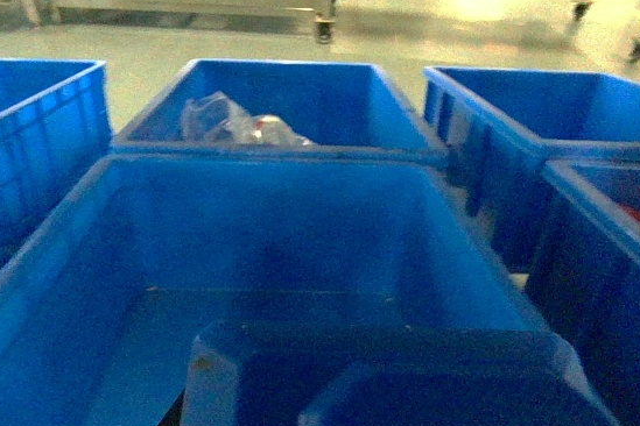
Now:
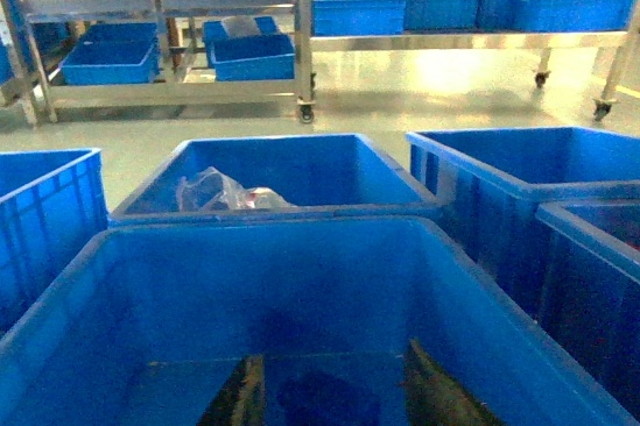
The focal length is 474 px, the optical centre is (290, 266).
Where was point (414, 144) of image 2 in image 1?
[431, 81]
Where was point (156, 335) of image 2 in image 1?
[156, 262]
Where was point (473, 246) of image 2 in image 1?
[476, 196]
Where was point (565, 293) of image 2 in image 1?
[558, 253]
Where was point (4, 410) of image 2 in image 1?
[10, 331]
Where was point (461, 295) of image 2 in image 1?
[452, 250]
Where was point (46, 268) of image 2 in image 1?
[49, 185]
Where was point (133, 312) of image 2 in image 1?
[134, 239]
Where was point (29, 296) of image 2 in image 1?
[33, 212]
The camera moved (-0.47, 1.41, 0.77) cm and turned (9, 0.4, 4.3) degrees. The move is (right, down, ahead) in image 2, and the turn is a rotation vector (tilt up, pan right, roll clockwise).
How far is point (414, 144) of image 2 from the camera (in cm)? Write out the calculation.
In image 1: (431, 81)
Lens distortion: small
Without the rotation = (431, 81) rotated by (-9, -0.4, -4.3) degrees = (410, 153)
Shift in y = 153 - 144 = 9 px, too small to triangulate
Depth by eye ≈ 86.7 cm
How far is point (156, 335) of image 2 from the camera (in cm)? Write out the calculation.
In image 1: (156, 262)
Lens distortion: small
Without the rotation = (156, 262) rotated by (-9, -0.4, -4.3) degrees = (154, 347)
Shift in y = 347 - 335 = 12 px
Pixels from centre = 347 - 266 = 81 px
Depth = (focal length × move down - pixels from centre × move ahead) / shift = (474 × 1.41 - 81 × 0.77) / 12 = (668.34 - 62.37) / 12 = 605.97 / 12 = 50.5 cm
